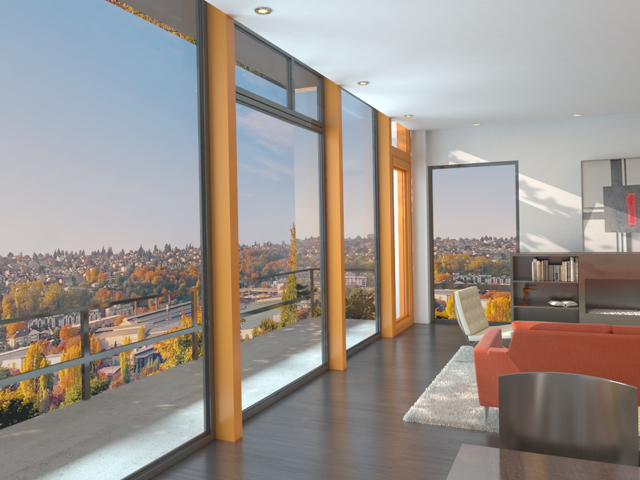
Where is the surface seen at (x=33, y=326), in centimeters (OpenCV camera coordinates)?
(-143, 46, 277)

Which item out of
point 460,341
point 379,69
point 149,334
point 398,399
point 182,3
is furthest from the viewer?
point 460,341

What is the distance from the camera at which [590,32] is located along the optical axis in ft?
15.1

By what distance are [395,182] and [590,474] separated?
272 inches

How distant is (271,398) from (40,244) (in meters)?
2.74

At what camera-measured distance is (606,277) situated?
7.49m

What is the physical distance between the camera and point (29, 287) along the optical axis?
9.03 ft

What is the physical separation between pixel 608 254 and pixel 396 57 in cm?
437

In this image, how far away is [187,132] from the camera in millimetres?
3941

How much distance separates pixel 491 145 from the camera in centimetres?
871

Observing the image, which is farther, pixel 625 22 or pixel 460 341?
pixel 460 341

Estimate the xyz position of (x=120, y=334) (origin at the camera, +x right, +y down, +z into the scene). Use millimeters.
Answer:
(-1193, 591, 3312)

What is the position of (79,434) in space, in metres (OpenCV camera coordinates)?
(-1.31, 1.09, 3.02)

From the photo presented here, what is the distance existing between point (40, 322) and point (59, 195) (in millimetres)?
663

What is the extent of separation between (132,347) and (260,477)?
45.1 inches

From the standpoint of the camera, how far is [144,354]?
3.50m

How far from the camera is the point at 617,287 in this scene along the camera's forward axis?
7.45 meters

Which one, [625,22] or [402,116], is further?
[402,116]

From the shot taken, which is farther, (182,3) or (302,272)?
(302,272)

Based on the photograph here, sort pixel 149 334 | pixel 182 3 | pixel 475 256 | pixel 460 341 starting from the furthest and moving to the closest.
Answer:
pixel 475 256
pixel 460 341
pixel 182 3
pixel 149 334

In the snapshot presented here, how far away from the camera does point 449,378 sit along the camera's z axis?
18.3 feet

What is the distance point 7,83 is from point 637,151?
8019 mm

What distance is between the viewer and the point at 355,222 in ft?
23.4
